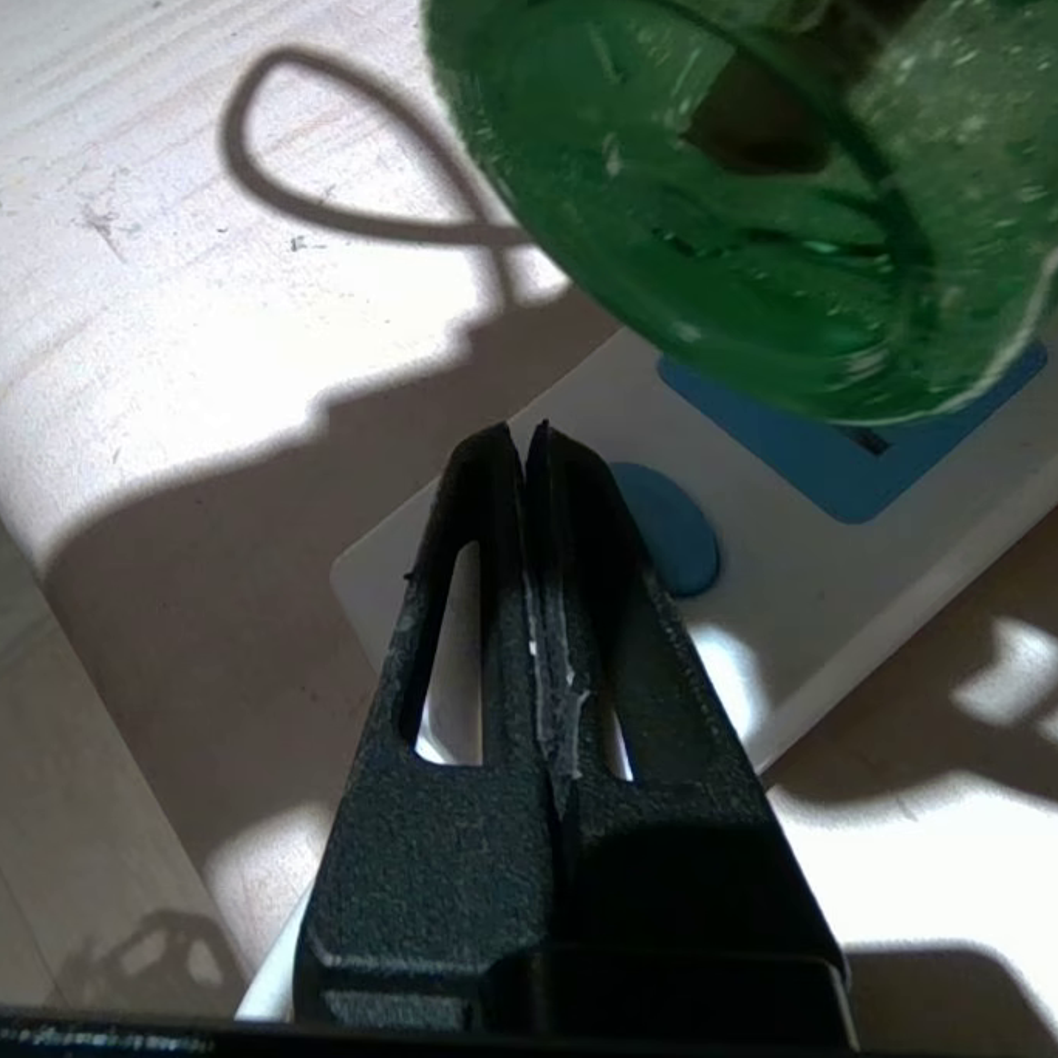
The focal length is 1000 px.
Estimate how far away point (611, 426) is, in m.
0.138
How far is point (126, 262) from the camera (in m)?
0.217
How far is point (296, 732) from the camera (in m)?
0.169
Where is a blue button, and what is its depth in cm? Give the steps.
Location: (670, 525)
Endpoints: (646, 465), (705, 590)
Span in the image = √((705 − 646)² + (590 − 465)²) = 138 px
Physical span ≈ 1.8 cm
Depth = focal length × physical span ÷ span in the image = 1000 × 1.8 ÷ 138 = 13.0 cm
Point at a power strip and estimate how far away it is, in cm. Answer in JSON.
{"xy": [832, 565], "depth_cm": 12.7}
